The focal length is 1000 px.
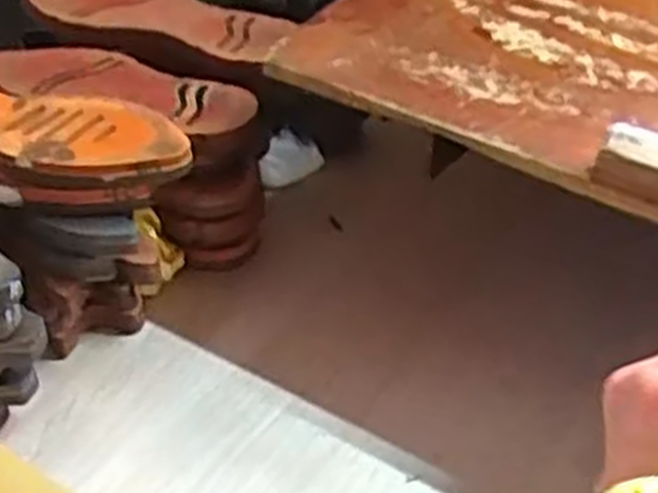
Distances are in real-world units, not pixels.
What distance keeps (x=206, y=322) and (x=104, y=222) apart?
13.8 centimetres

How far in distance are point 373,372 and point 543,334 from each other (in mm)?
141

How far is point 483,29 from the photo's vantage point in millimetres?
778

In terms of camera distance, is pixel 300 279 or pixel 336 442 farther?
pixel 300 279

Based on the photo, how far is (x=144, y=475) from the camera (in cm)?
69.5

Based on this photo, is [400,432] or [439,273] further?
[439,273]

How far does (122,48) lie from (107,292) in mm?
248

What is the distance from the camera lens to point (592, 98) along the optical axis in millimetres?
710

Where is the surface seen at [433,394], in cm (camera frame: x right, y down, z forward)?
(7.8, 11.2, 76.7)

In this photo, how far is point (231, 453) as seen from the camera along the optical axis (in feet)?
2.35

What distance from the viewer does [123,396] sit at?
754 mm

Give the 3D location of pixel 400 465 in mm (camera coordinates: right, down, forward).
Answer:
(50, 153, 707)

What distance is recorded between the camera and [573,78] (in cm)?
73.2

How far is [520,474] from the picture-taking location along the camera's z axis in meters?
0.70

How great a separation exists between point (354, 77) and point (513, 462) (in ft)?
0.97

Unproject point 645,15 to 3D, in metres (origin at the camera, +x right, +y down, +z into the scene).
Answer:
(0.237, -0.174, 0.793)

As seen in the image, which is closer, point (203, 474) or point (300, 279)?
point (203, 474)

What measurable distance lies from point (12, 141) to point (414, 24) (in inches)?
12.56

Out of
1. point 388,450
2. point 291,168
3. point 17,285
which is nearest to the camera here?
point 17,285

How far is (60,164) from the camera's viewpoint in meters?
0.73

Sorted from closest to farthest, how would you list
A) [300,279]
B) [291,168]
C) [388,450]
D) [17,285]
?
[17,285] < [388,450] < [300,279] < [291,168]

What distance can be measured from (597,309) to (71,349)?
1.397 feet

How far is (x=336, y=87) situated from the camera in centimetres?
73.1
